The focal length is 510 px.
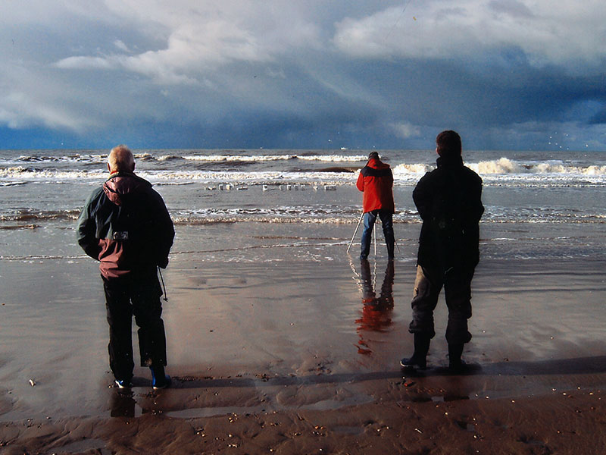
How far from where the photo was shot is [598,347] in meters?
4.57

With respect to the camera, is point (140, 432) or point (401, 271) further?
point (401, 271)

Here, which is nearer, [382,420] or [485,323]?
[382,420]

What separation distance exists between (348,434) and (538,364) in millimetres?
1967

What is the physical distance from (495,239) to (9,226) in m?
11.1

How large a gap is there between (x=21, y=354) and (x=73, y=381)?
2.83ft

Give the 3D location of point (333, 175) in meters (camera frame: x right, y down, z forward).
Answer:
(2.01, -3.40, 33.61)

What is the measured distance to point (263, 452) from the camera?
2.98m

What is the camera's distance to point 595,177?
33.6 meters

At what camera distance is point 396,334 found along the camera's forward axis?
4.96 m

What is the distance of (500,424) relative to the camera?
130 inches

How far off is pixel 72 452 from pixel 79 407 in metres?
0.55

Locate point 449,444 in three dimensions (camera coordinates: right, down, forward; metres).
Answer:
(0.87, 1.29, 3.05)

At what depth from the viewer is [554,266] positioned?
796 centimetres

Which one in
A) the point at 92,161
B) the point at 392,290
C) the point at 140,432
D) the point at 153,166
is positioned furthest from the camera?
the point at 92,161

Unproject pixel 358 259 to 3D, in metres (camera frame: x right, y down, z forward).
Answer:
(0.93, 0.54, 8.55)

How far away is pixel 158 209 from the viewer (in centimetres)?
359

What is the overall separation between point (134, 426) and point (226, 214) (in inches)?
447

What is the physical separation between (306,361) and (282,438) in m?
1.17

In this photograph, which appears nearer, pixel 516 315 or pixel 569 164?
pixel 516 315

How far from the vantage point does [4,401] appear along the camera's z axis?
11.7 ft

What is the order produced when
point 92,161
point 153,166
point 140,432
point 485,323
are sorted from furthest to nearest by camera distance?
1. point 92,161
2. point 153,166
3. point 485,323
4. point 140,432

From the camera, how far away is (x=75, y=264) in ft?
26.7
